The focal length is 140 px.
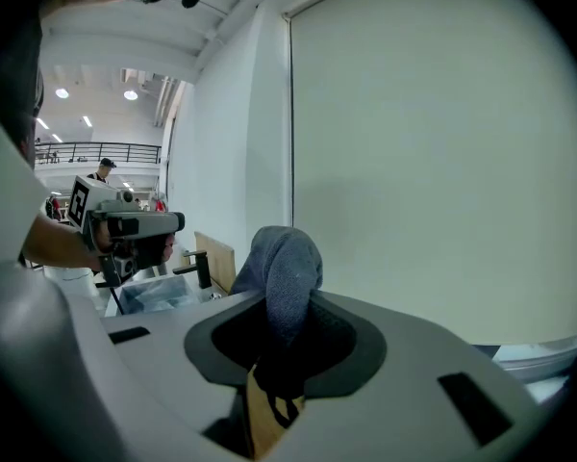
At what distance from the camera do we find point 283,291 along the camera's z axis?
9.1 cm

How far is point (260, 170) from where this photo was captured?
1.676 feet

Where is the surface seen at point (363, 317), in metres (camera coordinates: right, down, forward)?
(0.038, 0.045, 0.064)

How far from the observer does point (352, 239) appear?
18.57 inches

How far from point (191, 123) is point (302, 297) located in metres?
1.61

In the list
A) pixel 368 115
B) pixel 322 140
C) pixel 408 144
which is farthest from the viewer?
pixel 322 140

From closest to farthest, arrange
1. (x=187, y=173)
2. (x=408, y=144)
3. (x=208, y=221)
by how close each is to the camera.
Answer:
(x=408, y=144)
(x=208, y=221)
(x=187, y=173)

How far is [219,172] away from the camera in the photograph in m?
0.61

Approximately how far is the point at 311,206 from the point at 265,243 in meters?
0.48

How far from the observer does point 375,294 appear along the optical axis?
1.418ft

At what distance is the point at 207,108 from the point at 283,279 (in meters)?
1.23

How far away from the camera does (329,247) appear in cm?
53.3

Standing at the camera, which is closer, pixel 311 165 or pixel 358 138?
pixel 358 138

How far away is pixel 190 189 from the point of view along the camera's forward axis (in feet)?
3.10

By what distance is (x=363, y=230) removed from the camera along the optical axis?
1.454 feet

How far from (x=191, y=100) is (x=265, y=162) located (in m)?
1.61

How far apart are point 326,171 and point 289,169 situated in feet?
0.57

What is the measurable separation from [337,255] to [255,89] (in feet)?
2.43

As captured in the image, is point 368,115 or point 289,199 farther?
point 289,199

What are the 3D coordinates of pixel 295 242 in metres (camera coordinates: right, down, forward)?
(0.005, 0.008, 0.104)

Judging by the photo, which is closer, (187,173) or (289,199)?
(289,199)

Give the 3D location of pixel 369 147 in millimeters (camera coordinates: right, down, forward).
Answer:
(267, -270, 388)

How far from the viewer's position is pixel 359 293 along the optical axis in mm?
471
